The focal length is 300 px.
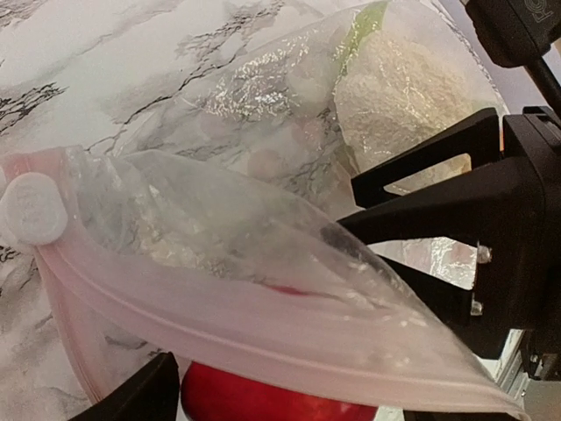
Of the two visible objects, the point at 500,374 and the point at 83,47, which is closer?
the point at 83,47

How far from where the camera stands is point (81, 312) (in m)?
0.106

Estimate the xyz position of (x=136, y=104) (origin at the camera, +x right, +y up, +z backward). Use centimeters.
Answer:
(-8.2, 6.1, -14.1)

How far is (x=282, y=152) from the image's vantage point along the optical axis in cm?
17.2

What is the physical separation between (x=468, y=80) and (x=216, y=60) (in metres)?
0.160

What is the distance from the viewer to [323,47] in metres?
0.209

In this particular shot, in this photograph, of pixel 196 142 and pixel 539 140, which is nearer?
pixel 539 140

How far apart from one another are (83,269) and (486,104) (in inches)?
9.43

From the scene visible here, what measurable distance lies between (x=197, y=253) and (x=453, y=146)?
0.127m

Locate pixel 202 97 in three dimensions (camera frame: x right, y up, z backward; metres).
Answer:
(-0.048, 0.069, -0.157)

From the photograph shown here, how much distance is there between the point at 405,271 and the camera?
0.105m

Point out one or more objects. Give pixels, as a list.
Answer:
- pink zip strip [218, 329]

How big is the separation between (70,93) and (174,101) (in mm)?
63

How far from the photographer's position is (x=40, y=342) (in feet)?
0.318

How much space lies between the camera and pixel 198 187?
14.6 cm

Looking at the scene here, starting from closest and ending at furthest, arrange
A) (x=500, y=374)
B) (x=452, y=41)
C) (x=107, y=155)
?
(x=107, y=155)
(x=500, y=374)
(x=452, y=41)

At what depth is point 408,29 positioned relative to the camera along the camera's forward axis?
28.3 cm

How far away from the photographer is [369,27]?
0.158 metres
